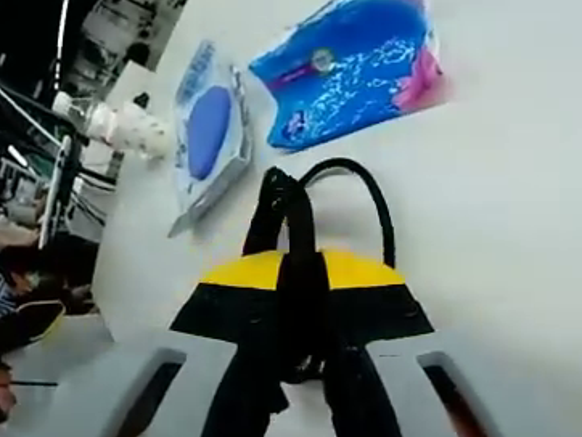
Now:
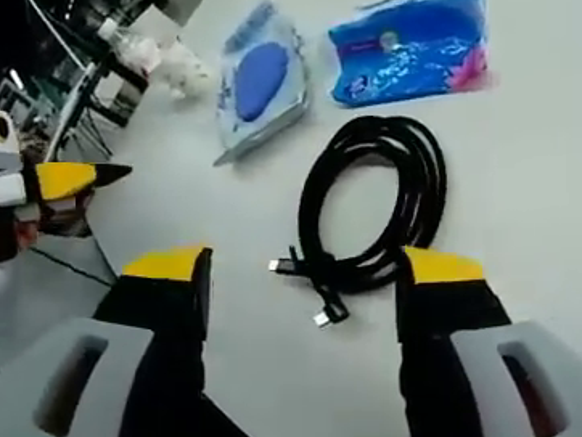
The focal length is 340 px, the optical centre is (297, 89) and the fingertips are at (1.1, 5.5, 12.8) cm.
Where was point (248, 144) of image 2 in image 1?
[197, 209]
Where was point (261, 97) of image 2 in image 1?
[209, 150]
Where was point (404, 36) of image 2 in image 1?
[338, 51]
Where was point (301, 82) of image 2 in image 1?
[240, 129]
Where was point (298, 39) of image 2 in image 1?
[236, 78]
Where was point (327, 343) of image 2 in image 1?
[290, 427]
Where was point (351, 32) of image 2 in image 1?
[278, 61]
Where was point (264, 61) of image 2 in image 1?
[210, 109]
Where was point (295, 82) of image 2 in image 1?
[235, 130]
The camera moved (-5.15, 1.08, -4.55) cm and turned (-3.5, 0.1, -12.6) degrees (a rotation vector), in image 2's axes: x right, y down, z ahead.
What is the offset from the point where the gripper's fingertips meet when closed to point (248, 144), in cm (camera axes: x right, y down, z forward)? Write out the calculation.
Same point in image 1: (197, 209)
Lens distortion: too large to triangulate
Depth ~ 29.8 cm
Right of the camera = (x - centre x) * depth / focal length = (248 - 297) * 29.8 / 340 = -4.3 cm
Down from the camera = (y - centre y) * depth / focal length = (144 - 89) * 29.8 / 340 = 4.8 cm
From the fingertips = (right, down, depth) - fingertips = (-4.3, 4.8, 29.8) - (1.1, 5.5, 12.8) = (-5.4, -0.7, 17.0) cm
Between the fingers? no
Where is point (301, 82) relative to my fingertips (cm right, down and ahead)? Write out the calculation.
Same point in image 1: (240, 129)
Lens distortion: small
Corrected for the turn = (240, 129) rotated by (3.5, -0.1, 12.6) degrees = (235, 95)
Shift in x = 235 - 301 = -66 px
Pixels from centre = 235 - 297 = -62 px
Depth = (focal length * move right - pixels from centre * move ahead) / shift = (340 * (-5.15) - (-62) * (-4.55)) / (-66) = (-1751 - 282.1) / (-66) = -2033.1 / (-66) = 30.8 cm
Right of the camera = (x - centre x) * depth / focal length = (301 - 297) * 30.8 / 340 = 0.4 cm
Down from the camera = (y - centre y) * depth / focal length = (82 - 89) * 30.8 / 340 = -0.6 cm
From the fingertips = (right, down, depth) - fingertips = (0.4, -0.6, 30.8) - (1.1, 5.5, 12.8) = (-0.7, -6.1, 18.0) cm
Between the fingers? no
